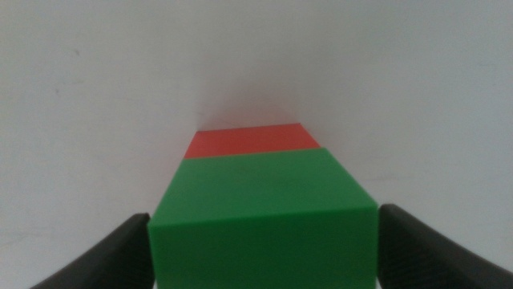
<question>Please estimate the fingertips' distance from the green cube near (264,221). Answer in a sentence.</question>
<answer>The gap from the gripper tips to the green cube near (264,221) is around 1.4 inches.</answer>
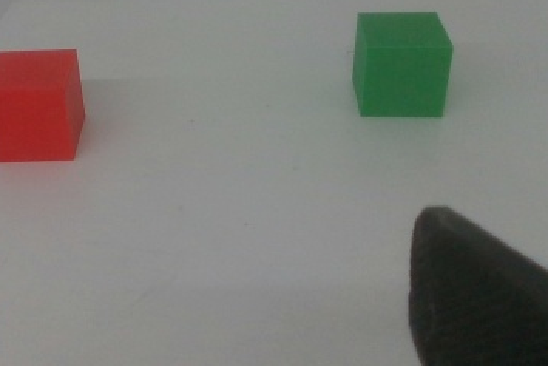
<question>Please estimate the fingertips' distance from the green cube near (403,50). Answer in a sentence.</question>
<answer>The gap from the gripper tips to the green cube near (403,50) is around 13.8 inches.</answer>
